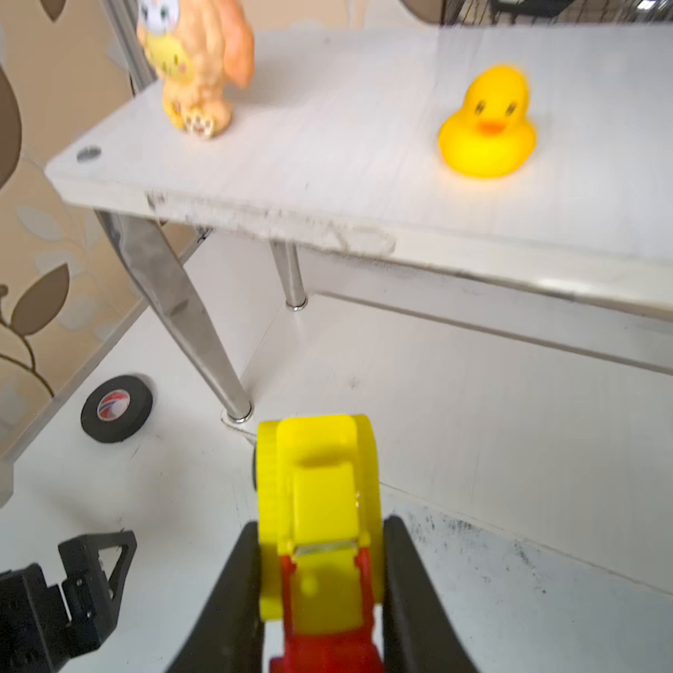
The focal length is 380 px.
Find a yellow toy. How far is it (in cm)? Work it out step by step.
Position in the image: (489, 136)
Edge pixels: (463, 103), (531, 152)
Size in pixels = √((531 − 463)² + (152 − 103)²) = 84 px
Real size ≈ 3.1 cm
Depth = focal length × real size / size in pixels = 380 × 3.1 / 84 = 14.0 cm
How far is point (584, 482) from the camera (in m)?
0.33
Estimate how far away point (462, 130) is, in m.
0.14
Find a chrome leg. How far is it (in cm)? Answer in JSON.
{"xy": [152, 264], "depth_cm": 25.5}
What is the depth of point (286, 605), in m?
0.08
